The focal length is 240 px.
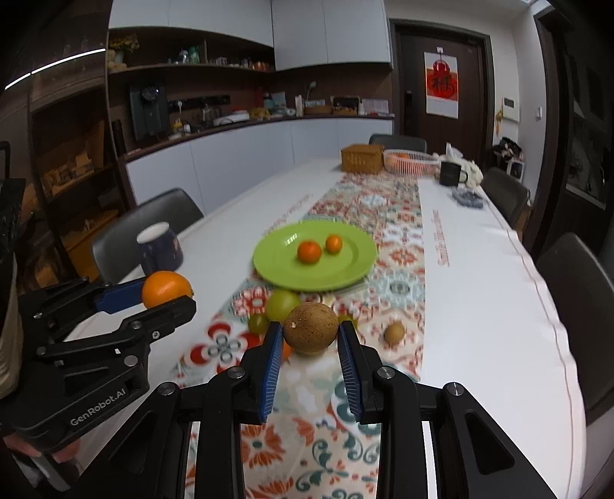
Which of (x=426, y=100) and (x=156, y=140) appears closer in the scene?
(x=156, y=140)

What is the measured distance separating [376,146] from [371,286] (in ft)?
2.912

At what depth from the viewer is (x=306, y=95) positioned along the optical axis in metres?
1.886

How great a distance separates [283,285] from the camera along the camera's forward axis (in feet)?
1.131

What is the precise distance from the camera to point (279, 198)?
2.327 ft

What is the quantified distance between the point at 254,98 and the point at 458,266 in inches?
94.58

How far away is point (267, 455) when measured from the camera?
0.557ft

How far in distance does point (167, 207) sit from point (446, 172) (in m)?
0.966

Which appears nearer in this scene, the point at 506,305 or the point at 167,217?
the point at 506,305

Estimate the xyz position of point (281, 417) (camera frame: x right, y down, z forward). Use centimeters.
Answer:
(-3.0, 15.6, 20.4)

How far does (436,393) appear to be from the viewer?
2.60 inches

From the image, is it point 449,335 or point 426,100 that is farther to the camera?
point 426,100

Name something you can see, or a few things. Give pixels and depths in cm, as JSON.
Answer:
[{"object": "brown round fruit", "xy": [311, 326], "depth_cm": 11.1}]

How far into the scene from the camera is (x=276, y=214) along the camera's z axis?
60.8 centimetres

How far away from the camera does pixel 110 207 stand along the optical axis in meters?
1.053

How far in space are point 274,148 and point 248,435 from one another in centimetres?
191.2

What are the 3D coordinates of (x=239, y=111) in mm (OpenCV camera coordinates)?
(-578, -1242, 1566)

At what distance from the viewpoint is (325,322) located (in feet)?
0.371
